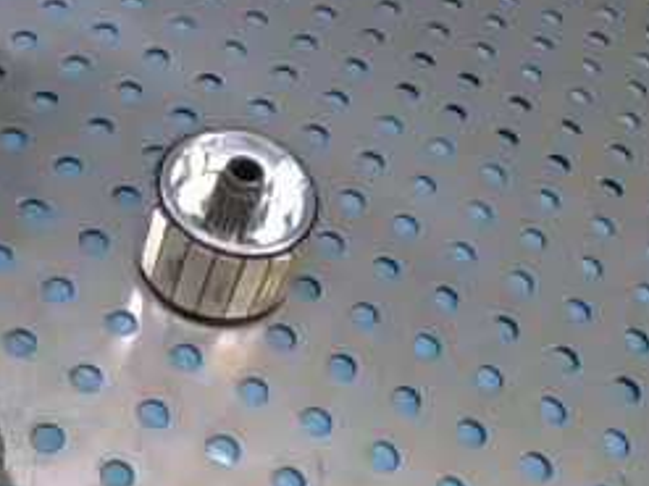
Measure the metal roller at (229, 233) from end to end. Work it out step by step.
Real span ~ 4.1 cm
Edge pixels: (212, 320), (249, 132)
Span in the image = sqrt((249 - 212)**2 + (320 - 132)**2) = 192 px
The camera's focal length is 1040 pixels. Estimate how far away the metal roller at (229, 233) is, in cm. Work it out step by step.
Depth = focal length * real span / span in the image = 1040 * 4.1 / 192 = 22.2 cm
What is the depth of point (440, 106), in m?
0.277
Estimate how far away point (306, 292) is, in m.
0.233
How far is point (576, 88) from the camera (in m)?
0.294
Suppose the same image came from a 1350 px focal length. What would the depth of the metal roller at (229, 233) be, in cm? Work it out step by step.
Depth = focal length * real span / span in the image = 1350 * 4.1 / 192 = 28.8 cm
